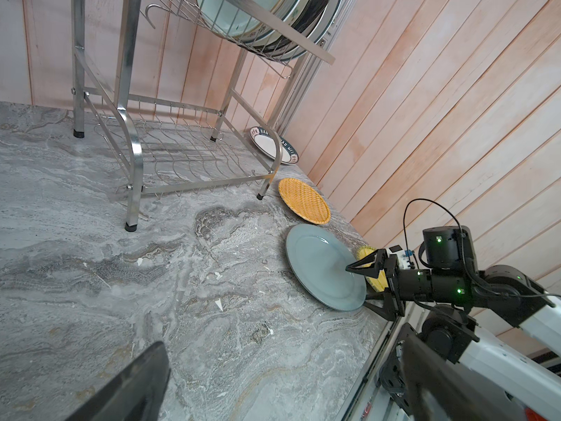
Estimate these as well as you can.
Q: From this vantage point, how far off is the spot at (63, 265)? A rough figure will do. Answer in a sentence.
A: The scene depth at the spot at (63, 265) is 299 mm.
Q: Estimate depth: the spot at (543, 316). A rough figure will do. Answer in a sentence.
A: The distance from the camera to the spot at (543, 316) is 310 mm.
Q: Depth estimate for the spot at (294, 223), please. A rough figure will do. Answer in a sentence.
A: The range from the camera to the spot at (294, 223) is 609 mm.
